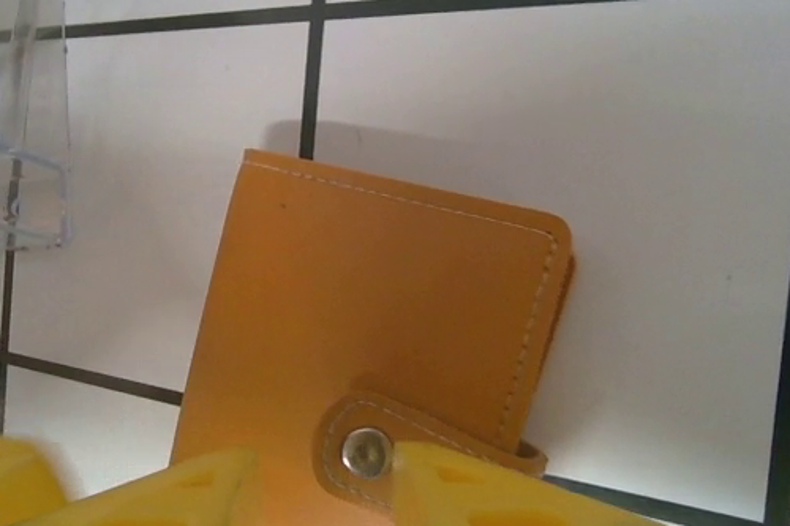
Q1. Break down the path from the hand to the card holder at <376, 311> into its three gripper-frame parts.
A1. 1.0 centimetres to the right; 0.6 centimetres up; 3.6 centimetres forward

